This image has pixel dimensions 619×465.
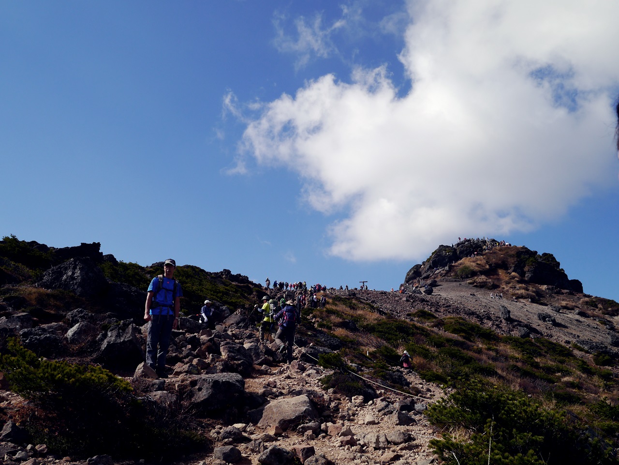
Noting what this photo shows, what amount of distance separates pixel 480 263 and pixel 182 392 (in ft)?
203

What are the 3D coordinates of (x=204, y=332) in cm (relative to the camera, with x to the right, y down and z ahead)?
(-258, 247, 942)

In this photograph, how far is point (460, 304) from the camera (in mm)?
42281

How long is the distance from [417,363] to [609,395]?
10.1 meters

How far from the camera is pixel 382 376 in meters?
9.05

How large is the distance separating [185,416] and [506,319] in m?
38.5

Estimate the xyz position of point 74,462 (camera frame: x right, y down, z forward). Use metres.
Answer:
(-2.12, 2.08, 3.45)

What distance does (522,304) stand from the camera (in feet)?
148

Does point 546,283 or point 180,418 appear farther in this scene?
point 546,283

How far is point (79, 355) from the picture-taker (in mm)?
6363

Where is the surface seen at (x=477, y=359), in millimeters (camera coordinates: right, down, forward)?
(8136, 6152, 18547)

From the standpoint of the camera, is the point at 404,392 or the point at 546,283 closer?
the point at 404,392

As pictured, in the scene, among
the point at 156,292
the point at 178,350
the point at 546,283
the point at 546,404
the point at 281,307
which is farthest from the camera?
the point at 546,283

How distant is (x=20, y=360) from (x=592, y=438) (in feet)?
20.9

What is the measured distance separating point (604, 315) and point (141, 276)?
5220 cm

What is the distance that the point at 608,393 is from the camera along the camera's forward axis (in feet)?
56.5

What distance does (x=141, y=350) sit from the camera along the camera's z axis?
22.1 ft

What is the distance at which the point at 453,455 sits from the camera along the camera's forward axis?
3.50 m

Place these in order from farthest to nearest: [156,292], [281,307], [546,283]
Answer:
[546,283] → [281,307] → [156,292]

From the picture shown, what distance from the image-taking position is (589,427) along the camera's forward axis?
529 cm

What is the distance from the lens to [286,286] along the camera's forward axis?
40.4 metres

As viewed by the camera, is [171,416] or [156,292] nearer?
[171,416]

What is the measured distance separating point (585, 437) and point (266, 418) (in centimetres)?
359
